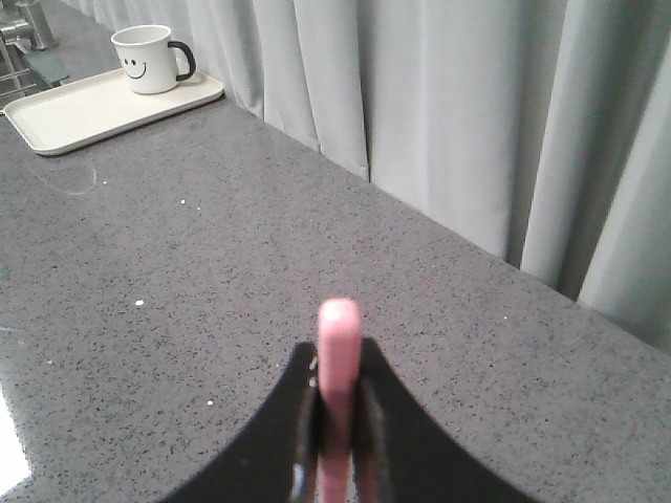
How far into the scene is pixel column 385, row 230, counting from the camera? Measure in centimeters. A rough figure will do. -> 56cm.
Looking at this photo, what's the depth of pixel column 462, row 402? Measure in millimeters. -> 397mm.
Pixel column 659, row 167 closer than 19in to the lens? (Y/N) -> Y.
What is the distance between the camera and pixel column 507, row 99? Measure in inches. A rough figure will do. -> 17in.
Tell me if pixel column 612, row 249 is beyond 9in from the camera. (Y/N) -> Y.
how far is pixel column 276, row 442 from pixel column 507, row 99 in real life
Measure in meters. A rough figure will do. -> 0.42m.
